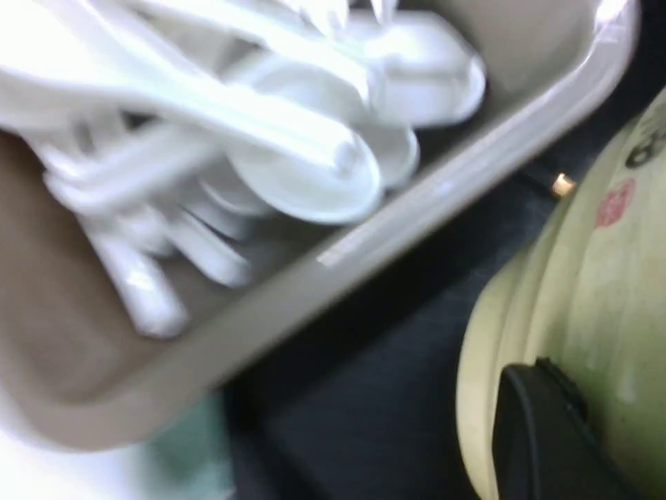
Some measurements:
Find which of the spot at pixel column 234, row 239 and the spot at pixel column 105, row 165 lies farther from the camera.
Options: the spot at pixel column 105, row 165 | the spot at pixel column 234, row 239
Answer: the spot at pixel column 234, row 239
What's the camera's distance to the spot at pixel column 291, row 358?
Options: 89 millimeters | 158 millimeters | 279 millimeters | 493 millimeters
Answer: 279 millimeters
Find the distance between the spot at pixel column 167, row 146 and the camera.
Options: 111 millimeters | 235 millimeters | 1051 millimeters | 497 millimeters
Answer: 235 millimeters
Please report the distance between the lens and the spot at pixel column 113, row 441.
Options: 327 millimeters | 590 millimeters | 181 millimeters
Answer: 181 millimeters
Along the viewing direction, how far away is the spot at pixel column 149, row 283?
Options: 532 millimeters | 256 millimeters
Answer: 256 millimeters
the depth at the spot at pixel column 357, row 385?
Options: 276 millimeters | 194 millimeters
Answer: 276 millimeters
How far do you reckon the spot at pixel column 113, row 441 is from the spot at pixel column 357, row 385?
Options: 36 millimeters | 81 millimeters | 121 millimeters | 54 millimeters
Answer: 121 millimeters
